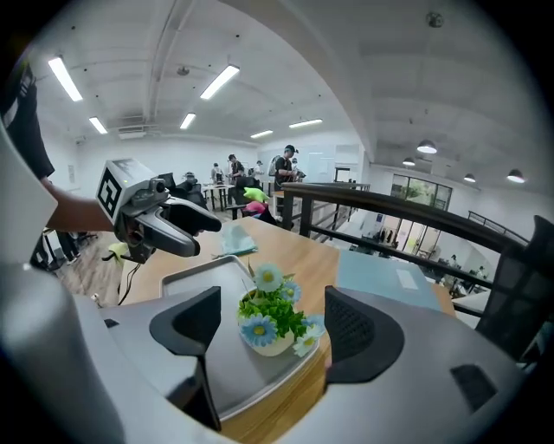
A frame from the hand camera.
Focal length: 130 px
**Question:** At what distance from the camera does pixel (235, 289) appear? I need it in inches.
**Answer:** 13.4 inches or so.

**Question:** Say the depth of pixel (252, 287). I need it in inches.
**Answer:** Pixel (252, 287) sits about 13.7 inches away.

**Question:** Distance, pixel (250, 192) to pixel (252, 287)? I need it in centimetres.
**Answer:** Approximately 145.1 centimetres.

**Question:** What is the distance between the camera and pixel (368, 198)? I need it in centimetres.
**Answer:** I'd say 49.2 centimetres.

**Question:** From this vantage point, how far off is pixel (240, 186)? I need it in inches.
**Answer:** Maybe 67.9 inches.

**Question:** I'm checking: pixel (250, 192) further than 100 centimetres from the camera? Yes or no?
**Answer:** yes

